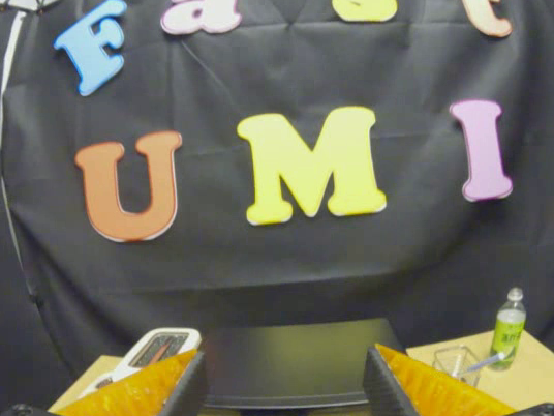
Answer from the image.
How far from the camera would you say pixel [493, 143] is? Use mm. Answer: 849 mm from the camera.
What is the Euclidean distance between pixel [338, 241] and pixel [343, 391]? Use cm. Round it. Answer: They're about 56 cm apart.
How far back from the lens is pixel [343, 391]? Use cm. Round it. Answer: Maybe 37 cm.
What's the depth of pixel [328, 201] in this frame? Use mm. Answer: Pixel [328, 201] sits about 902 mm away.
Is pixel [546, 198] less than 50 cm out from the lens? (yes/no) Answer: No
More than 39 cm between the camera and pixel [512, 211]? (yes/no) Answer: Yes
